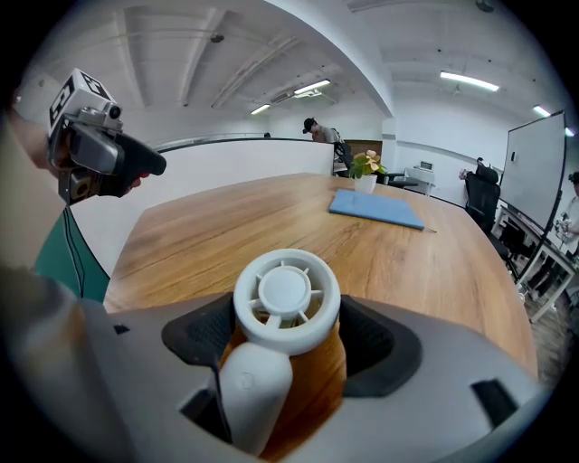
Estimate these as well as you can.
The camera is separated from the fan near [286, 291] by eight centimetres.
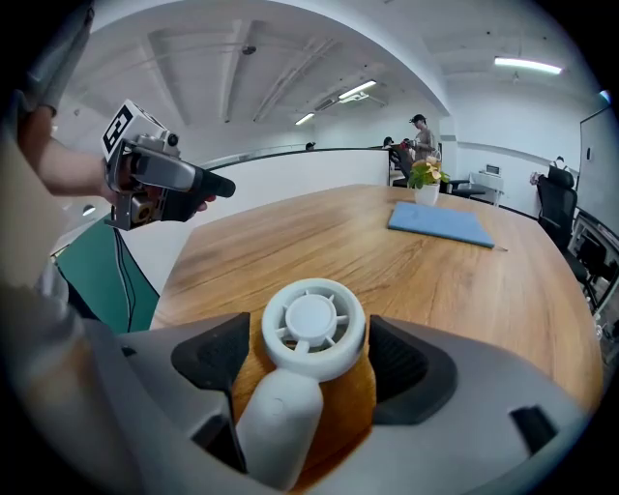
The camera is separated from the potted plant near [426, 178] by thirty-three centimetres.
